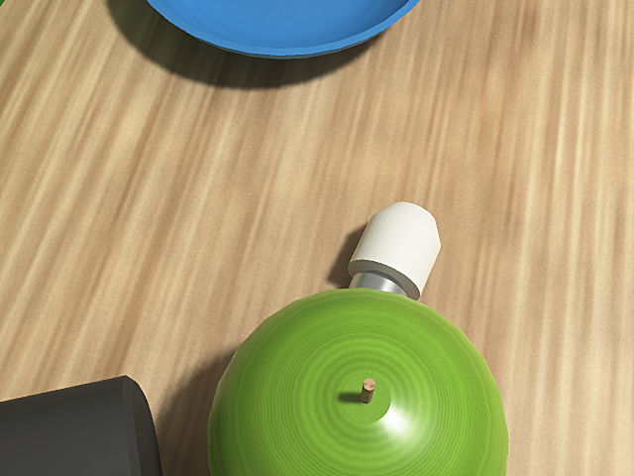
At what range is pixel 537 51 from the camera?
30.6cm

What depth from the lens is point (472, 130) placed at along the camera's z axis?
0.289 meters

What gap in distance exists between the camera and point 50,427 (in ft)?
0.642

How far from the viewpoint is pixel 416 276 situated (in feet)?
0.792

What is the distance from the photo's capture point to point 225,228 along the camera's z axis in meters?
0.270

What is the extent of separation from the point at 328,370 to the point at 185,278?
0.096 metres

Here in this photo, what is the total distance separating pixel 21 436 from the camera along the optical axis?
194 millimetres

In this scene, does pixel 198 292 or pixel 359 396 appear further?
pixel 198 292

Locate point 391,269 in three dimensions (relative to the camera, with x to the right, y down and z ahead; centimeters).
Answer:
(2.2, 0.9, 23.9)

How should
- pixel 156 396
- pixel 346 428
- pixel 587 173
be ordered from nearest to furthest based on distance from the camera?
1. pixel 346 428
2. pixel 156 396
3. pixel 587 173

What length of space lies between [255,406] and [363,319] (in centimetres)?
3.1

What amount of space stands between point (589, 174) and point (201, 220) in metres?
0.135

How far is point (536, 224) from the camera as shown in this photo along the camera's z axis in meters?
0.272

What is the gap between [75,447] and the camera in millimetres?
193

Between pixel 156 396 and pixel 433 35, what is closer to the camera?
pixel 156 396

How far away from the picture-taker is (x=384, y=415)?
17.3 cm

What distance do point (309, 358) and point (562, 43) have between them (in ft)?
0.619

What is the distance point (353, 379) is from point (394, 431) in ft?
0.046

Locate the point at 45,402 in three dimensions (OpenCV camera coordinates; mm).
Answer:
(-68, 41, 202)

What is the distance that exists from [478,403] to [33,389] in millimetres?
137

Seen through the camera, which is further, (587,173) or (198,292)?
(587,173)

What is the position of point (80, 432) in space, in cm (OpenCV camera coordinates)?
(-5.7, 4.7, 19.5)

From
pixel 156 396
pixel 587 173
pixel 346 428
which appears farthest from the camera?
pixel 587 173
